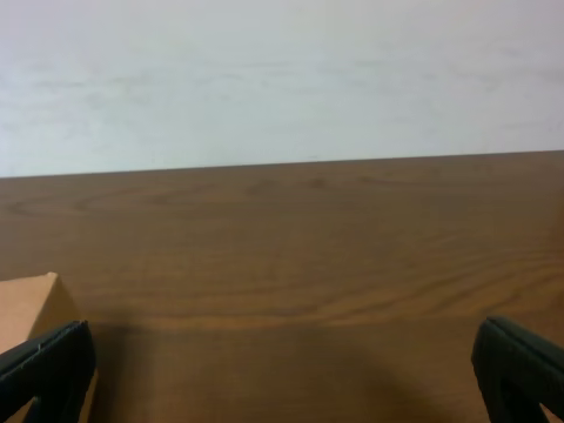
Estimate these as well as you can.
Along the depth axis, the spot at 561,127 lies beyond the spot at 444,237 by 204 millimetres.
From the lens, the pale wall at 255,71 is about 548 millimetres away.
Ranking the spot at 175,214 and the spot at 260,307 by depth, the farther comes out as the spot at 175,214.
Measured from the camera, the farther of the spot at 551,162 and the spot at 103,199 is the spot at 551,162.
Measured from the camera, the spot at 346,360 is 296 millimetres away.
